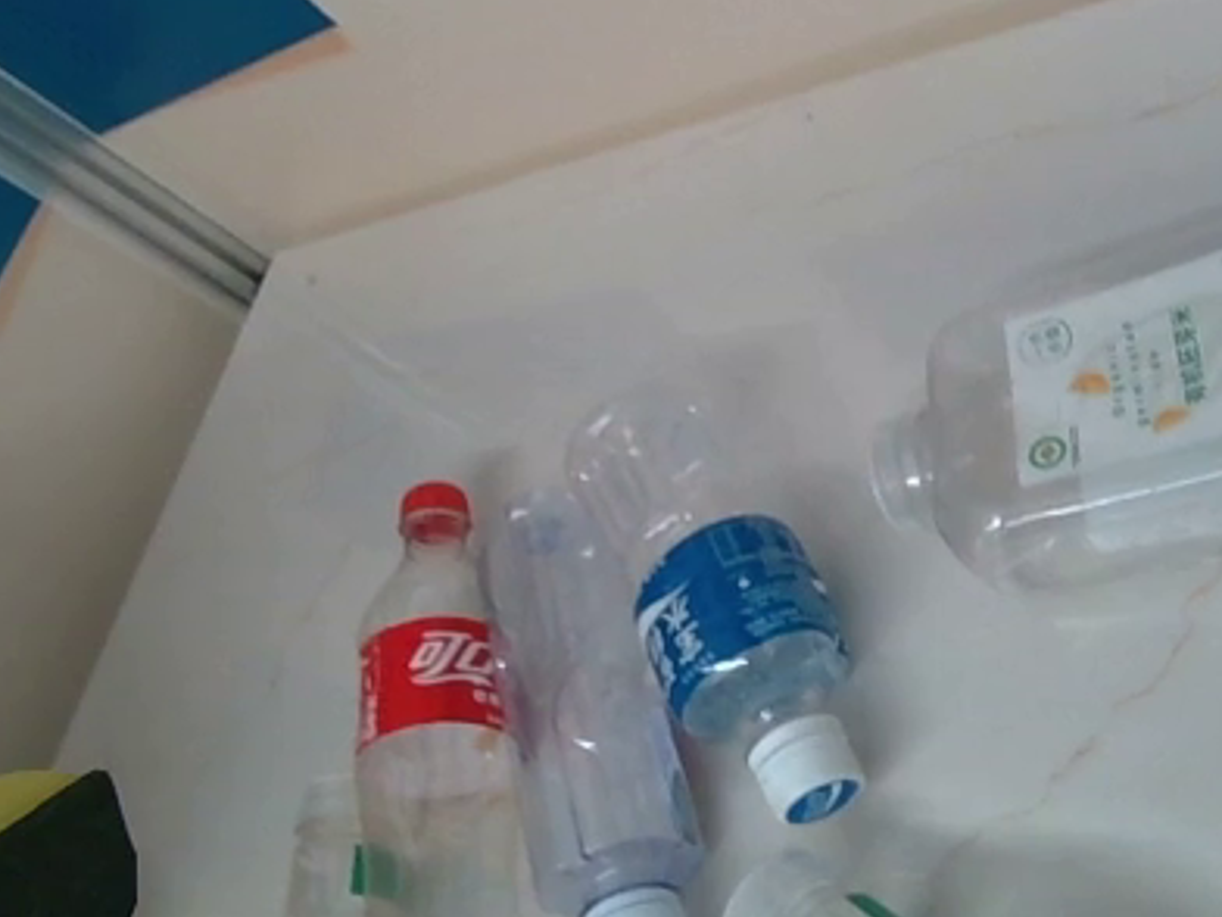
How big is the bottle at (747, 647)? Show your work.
Actual size ≈ 16.2 cm
Edge pixels: (635, 388), (821, 817)
Size in the image = √((821 − 635)² + (817 − 388)²) = 468 px
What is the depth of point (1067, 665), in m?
0.368
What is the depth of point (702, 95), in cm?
60.7
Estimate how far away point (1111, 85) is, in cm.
47.0
